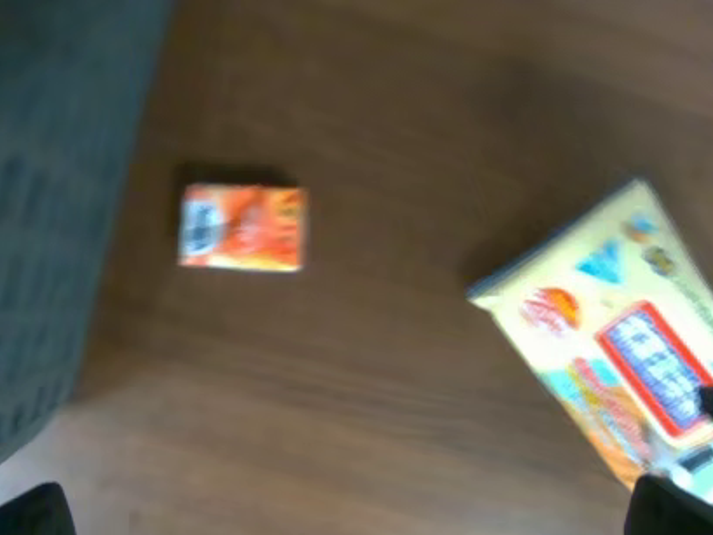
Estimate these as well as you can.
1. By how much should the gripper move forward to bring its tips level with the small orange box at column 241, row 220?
27.8 cm
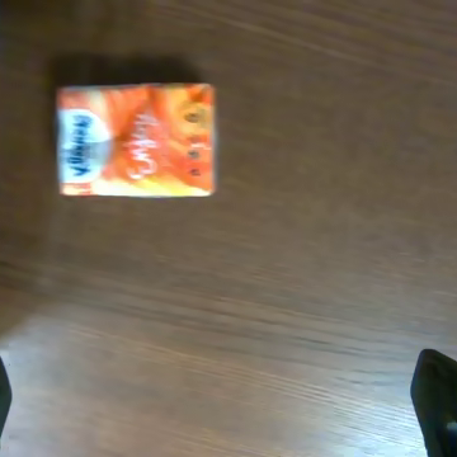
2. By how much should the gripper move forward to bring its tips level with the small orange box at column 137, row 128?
12.4 cm
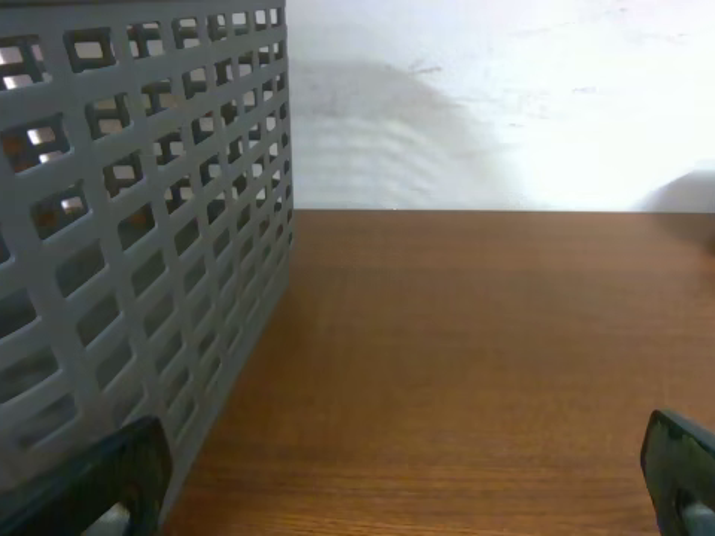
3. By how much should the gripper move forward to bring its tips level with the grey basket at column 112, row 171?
11.2 cm
